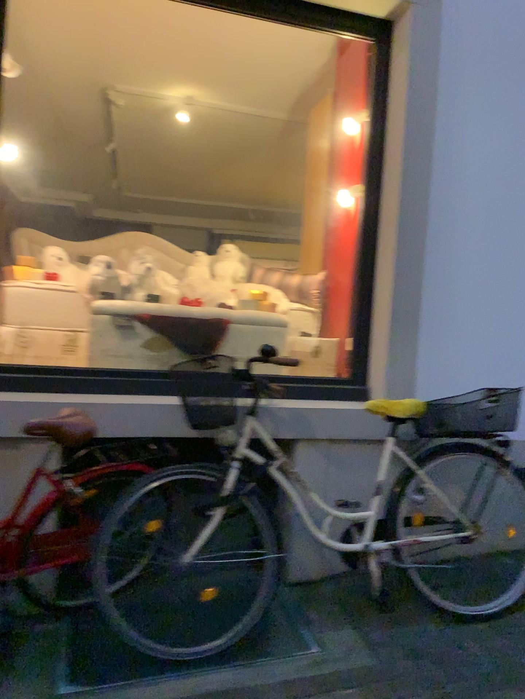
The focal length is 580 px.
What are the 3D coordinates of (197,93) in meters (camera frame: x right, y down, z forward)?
(-0.31, -1.19, 2.76)

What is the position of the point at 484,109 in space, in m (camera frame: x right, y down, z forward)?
(1.12, -1.17, 2.92)

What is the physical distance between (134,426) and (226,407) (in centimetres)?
40

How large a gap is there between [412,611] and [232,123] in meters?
2.35

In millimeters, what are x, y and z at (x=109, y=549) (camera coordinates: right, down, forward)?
(-684, 932, 2607)

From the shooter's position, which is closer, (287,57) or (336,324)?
(336,324)

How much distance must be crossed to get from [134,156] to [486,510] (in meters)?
2.24

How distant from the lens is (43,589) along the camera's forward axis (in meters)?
2.44

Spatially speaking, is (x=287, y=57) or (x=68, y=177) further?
(x=287, y=57)

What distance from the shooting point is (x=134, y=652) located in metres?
2.16

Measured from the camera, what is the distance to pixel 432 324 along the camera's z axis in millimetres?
2873

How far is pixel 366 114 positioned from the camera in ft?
9.53

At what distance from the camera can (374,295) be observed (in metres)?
2.83

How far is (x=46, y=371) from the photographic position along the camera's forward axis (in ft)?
8.44

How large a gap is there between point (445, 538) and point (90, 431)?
1.52 metres

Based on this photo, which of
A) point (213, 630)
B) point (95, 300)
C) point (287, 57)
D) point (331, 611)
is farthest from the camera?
point (287, 57)

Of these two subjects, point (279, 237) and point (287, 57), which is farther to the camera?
point (287, 57)

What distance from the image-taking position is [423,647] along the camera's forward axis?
2.19m

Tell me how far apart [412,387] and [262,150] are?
4.54 feet

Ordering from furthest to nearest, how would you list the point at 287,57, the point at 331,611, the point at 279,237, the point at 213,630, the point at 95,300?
the point at 287,57 > the point at 279,237 > the point at 95,300 > the point at 331,611 > the point at 213,630

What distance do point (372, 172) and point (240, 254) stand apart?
777 millimetres

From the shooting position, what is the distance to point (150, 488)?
8.29 feet

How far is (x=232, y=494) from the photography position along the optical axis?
2734mm
